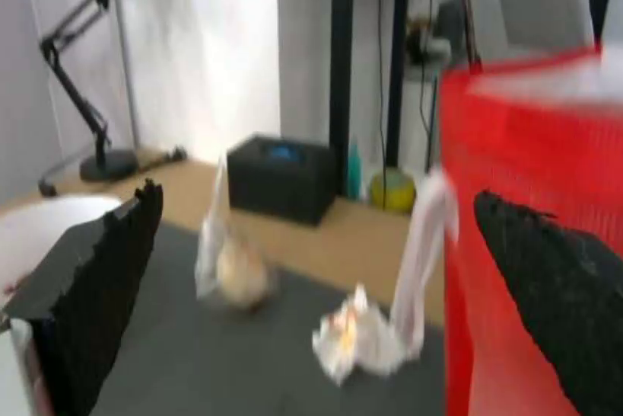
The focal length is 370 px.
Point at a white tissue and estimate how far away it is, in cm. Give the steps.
Pixel: (354, 336)
Edges: (322, 368), (386, 320)
Apparent size = √((386 − 322)² + (368 − 320)²) = 80 px
True size ≈ 9.7 cm
Distance from the camera = focal length × true size / apparent size = 370 × 9.7 / 80 = 44.9 cm
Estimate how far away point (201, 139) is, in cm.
103.2
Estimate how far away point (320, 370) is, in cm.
45.2
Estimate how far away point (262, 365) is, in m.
0.461
